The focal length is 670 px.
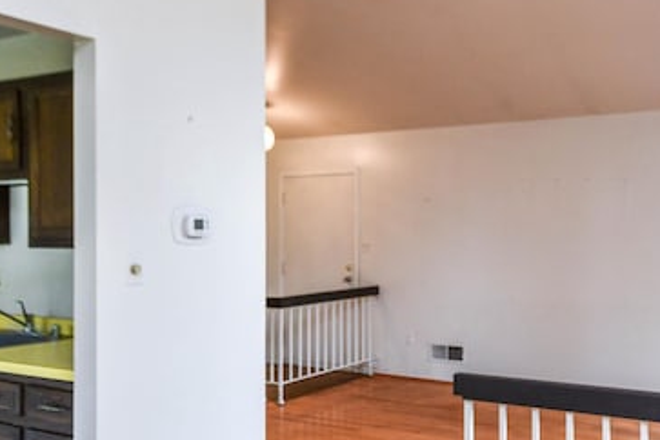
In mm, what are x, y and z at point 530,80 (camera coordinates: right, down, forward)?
(1600, -1107, 5262)

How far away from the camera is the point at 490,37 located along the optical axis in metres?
4.70

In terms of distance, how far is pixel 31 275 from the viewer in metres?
3.73

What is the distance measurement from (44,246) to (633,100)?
442 cm

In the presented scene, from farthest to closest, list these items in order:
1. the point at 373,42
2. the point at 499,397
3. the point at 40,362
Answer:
the point at 373,42 > the point at 40,362 > the point at 499,397

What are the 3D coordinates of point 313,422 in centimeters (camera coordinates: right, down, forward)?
(-12, 159, 517)

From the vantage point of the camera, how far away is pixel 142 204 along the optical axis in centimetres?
253

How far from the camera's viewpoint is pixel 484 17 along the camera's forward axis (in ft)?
14.6

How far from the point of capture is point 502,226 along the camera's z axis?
6126mm

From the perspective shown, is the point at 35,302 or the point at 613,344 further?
the point at 613,344

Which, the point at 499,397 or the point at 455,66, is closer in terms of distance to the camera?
the point at 499,397

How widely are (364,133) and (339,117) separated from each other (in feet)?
1.44

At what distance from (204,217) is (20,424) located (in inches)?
42.0

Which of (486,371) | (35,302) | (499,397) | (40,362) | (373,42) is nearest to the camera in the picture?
(499,397)

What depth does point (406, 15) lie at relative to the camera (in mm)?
4605

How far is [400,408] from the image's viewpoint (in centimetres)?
552

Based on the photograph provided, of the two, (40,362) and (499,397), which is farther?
(40,362)

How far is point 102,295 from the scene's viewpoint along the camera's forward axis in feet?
7.75

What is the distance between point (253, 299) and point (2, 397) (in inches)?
40.8

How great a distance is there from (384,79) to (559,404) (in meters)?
3.97

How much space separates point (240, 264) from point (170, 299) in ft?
1.33

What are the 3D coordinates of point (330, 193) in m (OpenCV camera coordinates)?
(0.02, -0.28, 7.34)

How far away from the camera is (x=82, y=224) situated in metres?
2.40
